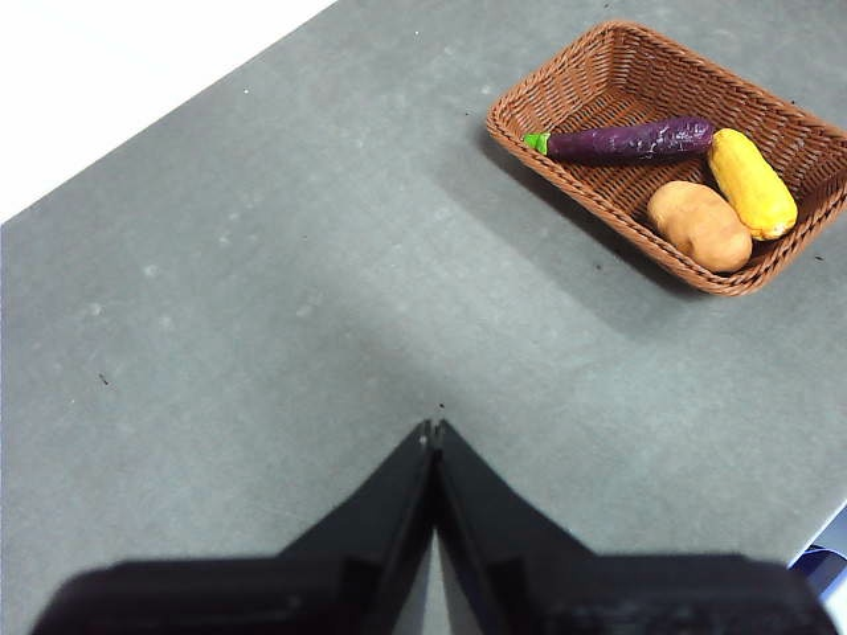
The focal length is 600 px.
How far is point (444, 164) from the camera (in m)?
0.636
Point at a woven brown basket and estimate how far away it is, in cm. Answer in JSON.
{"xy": [625, 76], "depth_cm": 62.9}
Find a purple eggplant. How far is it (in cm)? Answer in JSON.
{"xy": [678, 138], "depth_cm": 52.5}
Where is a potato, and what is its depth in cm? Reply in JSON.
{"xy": [690, 212], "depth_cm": 47.9}
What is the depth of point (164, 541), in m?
0.489
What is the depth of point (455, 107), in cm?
67.3
